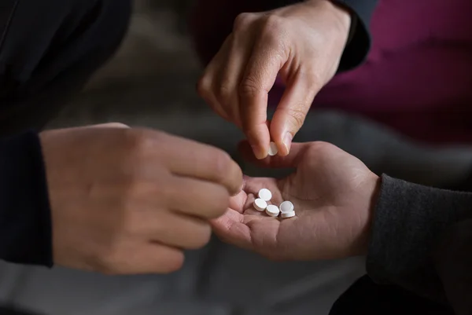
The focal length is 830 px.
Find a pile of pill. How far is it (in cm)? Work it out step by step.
Pixel: (273, 208)
Edges: (256, 199), (294, 215)
Apparent size = sqrt((294 - 256)^2 + (215 - 199)^2) = 41 px
Actual size ≈ 2.6 cm
Depth = focal length * actual size / apparent size = 830 * 2.6 / 41 = 52.6 cm
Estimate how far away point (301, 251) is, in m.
0.505
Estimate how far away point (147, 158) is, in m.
0.401
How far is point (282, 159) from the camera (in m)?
0.541
